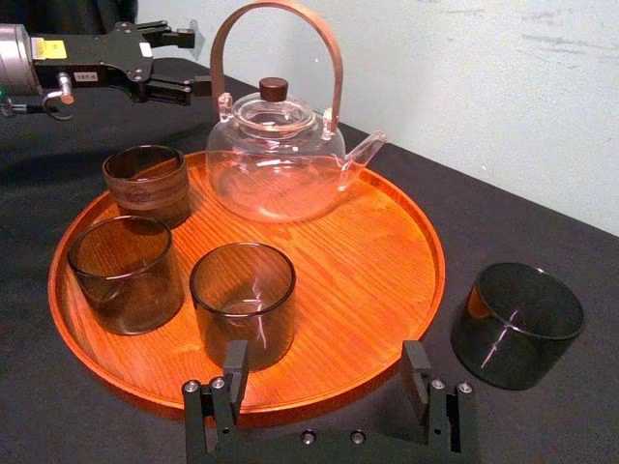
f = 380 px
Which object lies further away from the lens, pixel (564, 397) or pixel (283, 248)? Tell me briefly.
Pixel (283, 248) lies farther out.
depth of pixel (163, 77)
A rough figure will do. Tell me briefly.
Approximately 36 centimeters.
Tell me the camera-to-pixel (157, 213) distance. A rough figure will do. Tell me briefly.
34 centimeters.
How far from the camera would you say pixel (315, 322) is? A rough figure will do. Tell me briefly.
28 centimeters from the camera.
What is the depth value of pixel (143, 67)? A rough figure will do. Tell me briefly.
Around 35 centimeters.
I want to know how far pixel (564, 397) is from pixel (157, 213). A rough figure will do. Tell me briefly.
~34 centimeters
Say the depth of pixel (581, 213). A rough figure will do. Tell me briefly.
It's roughly 42 centimeters from the lens.
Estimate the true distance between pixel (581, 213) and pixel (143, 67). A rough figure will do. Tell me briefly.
Estimated: 48 centimeters.
